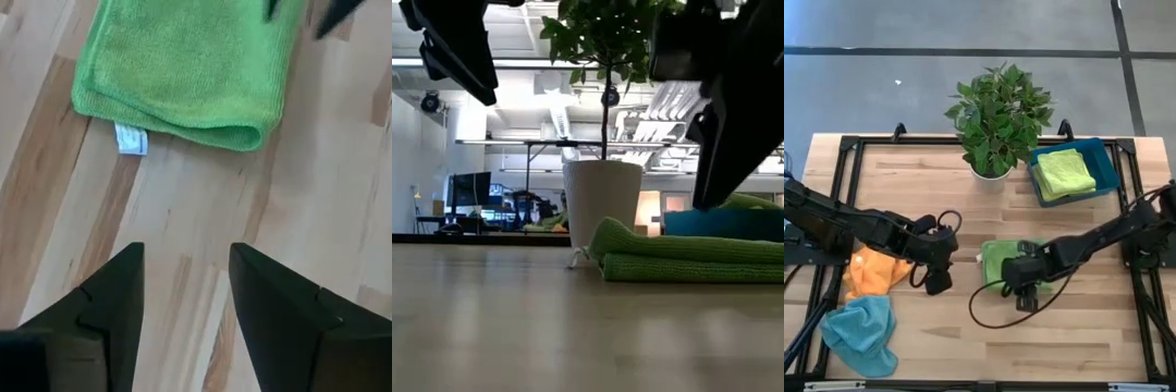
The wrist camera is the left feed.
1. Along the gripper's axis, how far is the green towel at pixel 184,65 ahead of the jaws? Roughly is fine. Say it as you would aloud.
Twenty centimetres
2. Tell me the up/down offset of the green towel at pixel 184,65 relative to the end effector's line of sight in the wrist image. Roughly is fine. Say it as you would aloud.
Up by six centimetres
